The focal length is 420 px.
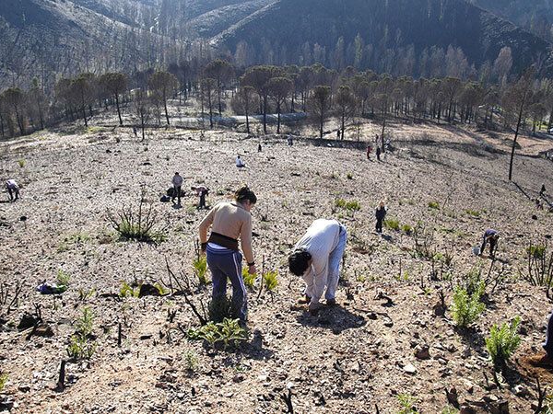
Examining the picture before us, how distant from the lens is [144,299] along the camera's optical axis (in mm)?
7344

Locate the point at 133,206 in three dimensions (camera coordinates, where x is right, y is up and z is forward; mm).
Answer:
(-5660, 20, 16832)

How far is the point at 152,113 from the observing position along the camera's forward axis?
76317 mm

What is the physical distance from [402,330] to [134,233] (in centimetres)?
850

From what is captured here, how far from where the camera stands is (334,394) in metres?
4.59

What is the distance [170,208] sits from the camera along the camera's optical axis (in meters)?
16.8

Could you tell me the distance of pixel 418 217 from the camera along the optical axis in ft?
65.7

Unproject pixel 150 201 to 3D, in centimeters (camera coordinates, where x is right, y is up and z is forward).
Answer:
(-522, 25, 1766)

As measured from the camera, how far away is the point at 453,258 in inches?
509

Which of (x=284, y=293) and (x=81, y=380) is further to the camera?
(x=284, y=293)

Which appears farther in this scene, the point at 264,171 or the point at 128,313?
the point at 264,171

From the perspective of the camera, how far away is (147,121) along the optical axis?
2721 inches

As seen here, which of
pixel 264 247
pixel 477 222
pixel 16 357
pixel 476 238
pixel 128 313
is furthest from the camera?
pixel 477 222

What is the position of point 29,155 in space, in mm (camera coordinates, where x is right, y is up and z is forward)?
(-17845, 3699, 31046)

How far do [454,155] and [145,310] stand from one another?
50.2 m

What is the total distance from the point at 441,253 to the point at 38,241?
40.2 feet

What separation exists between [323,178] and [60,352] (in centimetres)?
2252

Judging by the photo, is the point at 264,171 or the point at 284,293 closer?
the point at 284,293

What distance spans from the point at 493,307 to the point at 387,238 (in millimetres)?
8414

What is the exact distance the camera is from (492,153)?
178 feet

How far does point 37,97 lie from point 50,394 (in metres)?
85.7

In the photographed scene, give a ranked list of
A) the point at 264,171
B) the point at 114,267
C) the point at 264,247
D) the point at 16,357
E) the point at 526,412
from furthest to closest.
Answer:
the point at 264,171 > the point at 264,247 > the point at 114,267 > the point at 16,357 > the point at 526,412

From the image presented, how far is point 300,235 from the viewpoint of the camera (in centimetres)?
1395
